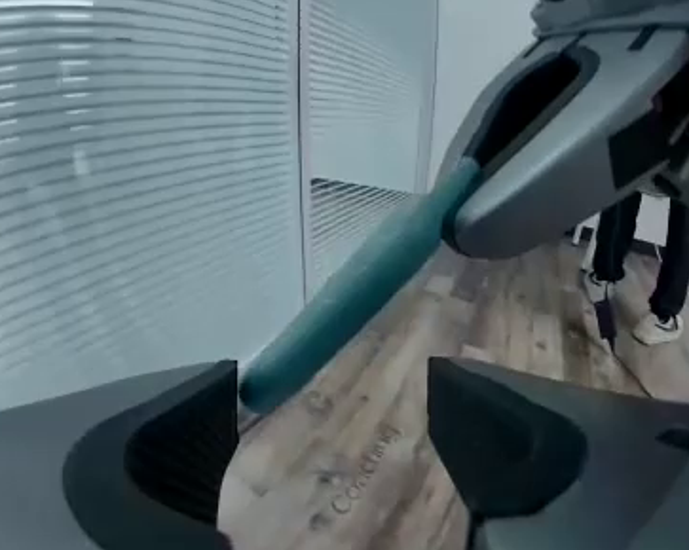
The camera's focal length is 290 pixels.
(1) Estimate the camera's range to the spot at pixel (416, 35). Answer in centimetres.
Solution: It's about 100.2 centimetres away.
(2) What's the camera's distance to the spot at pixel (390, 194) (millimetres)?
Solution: Around 1184 millimetres.
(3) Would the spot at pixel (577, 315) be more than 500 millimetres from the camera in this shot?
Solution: Yes.
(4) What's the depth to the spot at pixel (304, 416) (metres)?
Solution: Maybe 0.623 metres.
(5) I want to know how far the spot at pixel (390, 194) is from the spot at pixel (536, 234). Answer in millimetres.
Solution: I'd say 1157 millimetres.
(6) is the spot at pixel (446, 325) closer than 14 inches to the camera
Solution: No.
